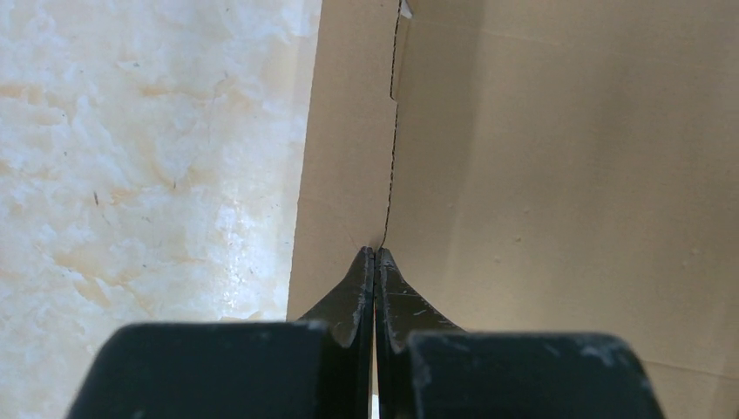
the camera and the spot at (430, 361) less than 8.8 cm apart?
Yes
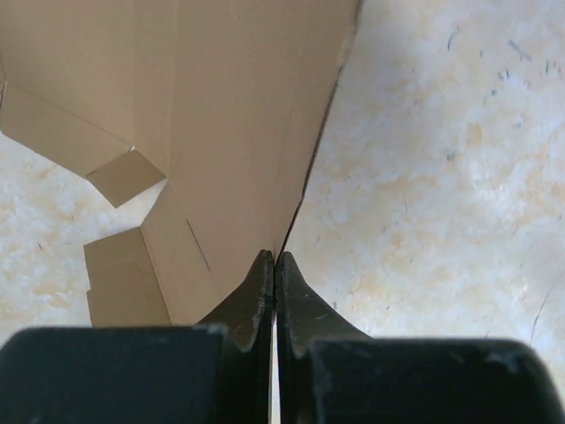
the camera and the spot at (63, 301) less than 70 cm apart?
Yes
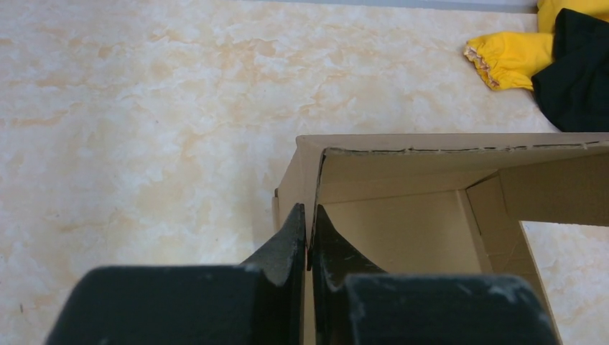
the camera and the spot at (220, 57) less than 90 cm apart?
Yes
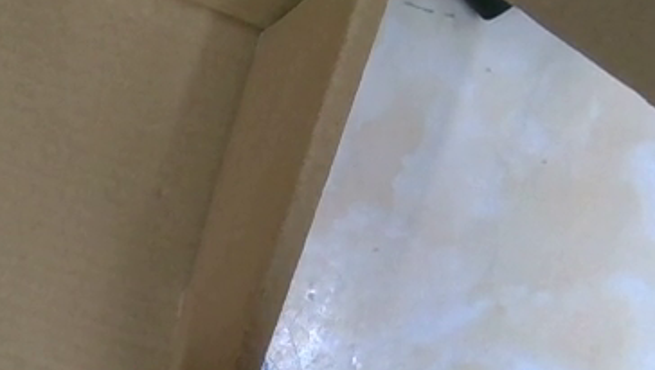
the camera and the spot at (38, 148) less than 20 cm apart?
Yes
